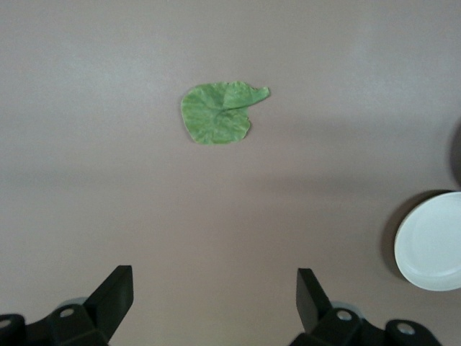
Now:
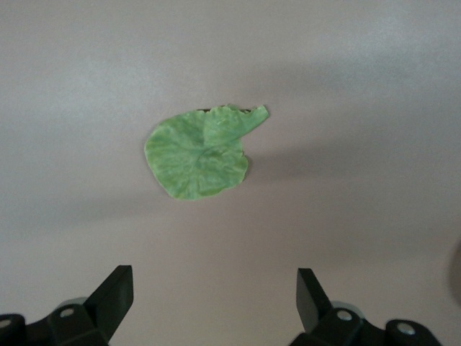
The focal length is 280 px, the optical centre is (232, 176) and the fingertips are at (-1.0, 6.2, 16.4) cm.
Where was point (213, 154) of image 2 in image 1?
[227, 115]
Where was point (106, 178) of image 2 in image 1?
[149, 119]
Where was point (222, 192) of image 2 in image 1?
[228, 144]
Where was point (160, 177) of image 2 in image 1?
[188, 124]
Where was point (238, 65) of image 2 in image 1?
[254, 57]
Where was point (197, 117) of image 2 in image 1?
[221, 86]
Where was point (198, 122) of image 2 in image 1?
[221, 91]
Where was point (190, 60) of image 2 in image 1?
[223, 47]
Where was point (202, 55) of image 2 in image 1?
[231, 46]
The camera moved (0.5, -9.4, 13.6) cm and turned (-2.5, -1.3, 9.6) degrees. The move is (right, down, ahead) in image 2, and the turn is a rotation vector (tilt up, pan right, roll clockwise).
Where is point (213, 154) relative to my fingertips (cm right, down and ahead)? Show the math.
Same point in image 1: (227, 115)
Lens distortion: small
With the camera's turn undone = (227, 115) rotated by (2.5, 1.3, -9.6) degrees = (222, 103)
Disparity in y = 103 − 154 = -51 px
Pixels from centre = 103 − 176 = -73 px
Depth = (focal length × move down − pixels from centre × move ahead) ÷ disparity = (280 × (-9.4) − (-73) × 13.6) ÷ (-51) = (-2632 − (-992.8)) ÷ (-51) = -1639.2 ÷ (-51) = 32.1 cm
Right of the camera = (x − centre x) × depth ÷ focal length = (213 − 232) × 32.1 ÷ 280 = -2.2 cm
Down from the camera = (y − centre y) × depth ÷ focal length = (154 − 176) × 32.1 ÷ 280 = -2.5 cm
Offset = (right, down, depth) − fingertips = (-2.2, -2.5, 32.1) − (-1.0, 6.2, 16.4) = (-1.2, -8.7, 15.7) cm
Between the fingers? no
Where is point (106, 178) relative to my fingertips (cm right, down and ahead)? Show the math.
Same point in image 1: (149, 119)
Lens distortion: small
With the camera's turn undone = (149, 119) rotated by (2.5, 1.3, -9.6) degrees = (146, 121)
Disparity in y = 121 − 178 = -57 px
Pixels from centre = 121 − 176 = -55 px
Depth = (focal length × move down − pixels from centre × move ahead) ÷ disparity = (280 × (-9.4) − (-55) × 13.6) ÷ (-57) = (-2632 − (-748)) ÷ (-57) = -1884 ÷ (-57) = 33.1 cm
Right of the camera = (x − centre x) × depth ÷ focal length = (106 − 232) × 33.1 ÷ 280 = -14.9 cm
Down from the camera = (y − centre y) × depth ÷ focal length = (178 − 176) × 33.1 ÷ 280 = 0.2 cm
Offset = (right, down, depth) − fingertips = (-14.9, 0.2, 33.1) − (-1.0, 6.2, 16.4) = (-13.9, -6.0, 16.7) cm
Between the fingers? no
